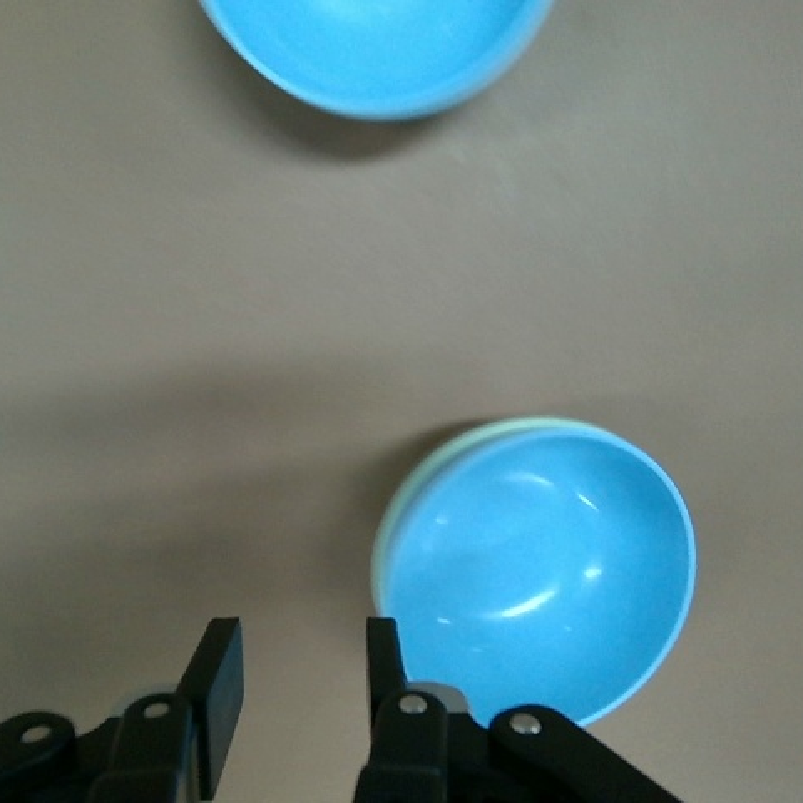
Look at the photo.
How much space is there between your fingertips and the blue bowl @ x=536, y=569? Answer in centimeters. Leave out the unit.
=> 18.5
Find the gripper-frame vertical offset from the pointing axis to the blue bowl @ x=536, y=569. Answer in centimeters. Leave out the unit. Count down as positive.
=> 3.0
